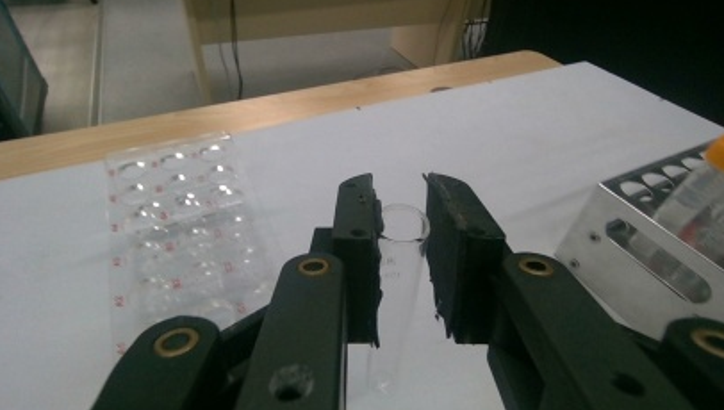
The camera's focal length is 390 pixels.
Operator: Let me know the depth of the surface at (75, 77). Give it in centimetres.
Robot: ~182.8 cm.
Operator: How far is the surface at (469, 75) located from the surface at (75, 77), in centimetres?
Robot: ~203.2 cm.
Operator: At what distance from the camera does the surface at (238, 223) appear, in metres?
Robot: ~0.209 m.
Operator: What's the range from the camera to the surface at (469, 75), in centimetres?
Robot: ~57.3 cm.
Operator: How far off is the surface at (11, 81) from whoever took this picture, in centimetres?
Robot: ~125.7 cm.
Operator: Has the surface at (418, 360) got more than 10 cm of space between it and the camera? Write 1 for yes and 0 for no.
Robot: 1
